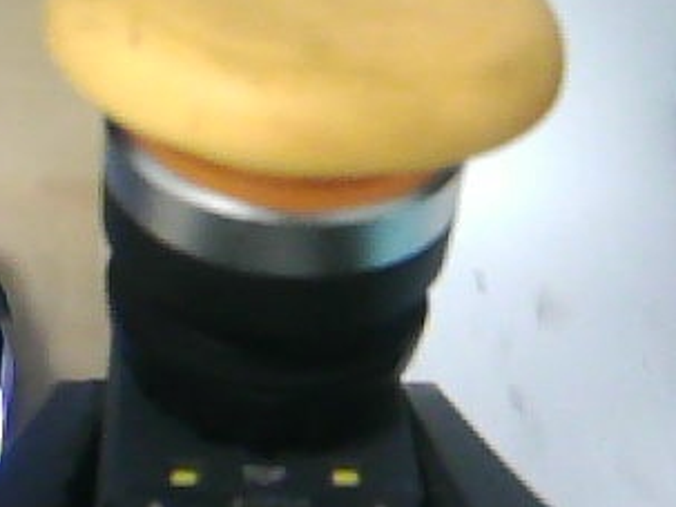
Question: Could you check if the spot at pixel 123,135 is closer to the camera than 0.2 metres? Yes or no?
Answer: yes

Question: Could you check if the spot at pixel 331,257 is closer to the camera than 0.17 metres? Yes or no?
Answer: yes

Question: Could you check if the spot at pixel 137,90 is closer to the camera than 0.04 metres? Yes or no?
Answer: no

Question: Could you check if the spot at pixel 317,164 is closer to the camera than 0.062 metres? Yes or no?
Answer: no

Question: Could you check if the spot at pixel 27,150 is closer to the camera than 1.6 metres? Yes or no?
Answer: yes

Question: Could you check if the spot at pixel 489,77 is closer to the camera than 0.2 metres? Yes or no?
Answer: yes

Question: What depth does the camera see the spot at pixel 516,182 at in m?
Answer: 0.363 metres

